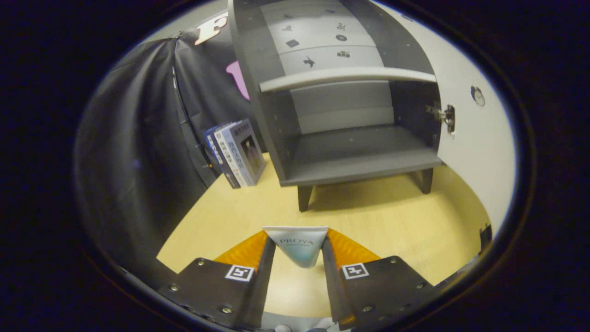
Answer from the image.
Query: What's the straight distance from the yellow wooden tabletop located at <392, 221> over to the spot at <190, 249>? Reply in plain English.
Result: Roughly 50.3 cm in a straight line.
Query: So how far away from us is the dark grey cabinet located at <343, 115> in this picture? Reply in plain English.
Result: Close to 42.8 cm.
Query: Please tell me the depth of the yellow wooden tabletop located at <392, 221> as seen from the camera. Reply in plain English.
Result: About 25.0 cm from the camera.
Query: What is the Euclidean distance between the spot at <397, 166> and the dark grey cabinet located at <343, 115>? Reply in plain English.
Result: About 28.1 cm, straight-line.
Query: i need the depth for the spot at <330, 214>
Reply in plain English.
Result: Somewhere near 31.5 cm.
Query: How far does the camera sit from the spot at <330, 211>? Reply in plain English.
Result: It's roughly 32.2 cm from the lens.
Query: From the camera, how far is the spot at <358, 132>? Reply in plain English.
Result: 39.1 cm or so.
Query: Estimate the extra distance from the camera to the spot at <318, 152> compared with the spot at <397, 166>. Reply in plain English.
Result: 11.2 cm, approximately.
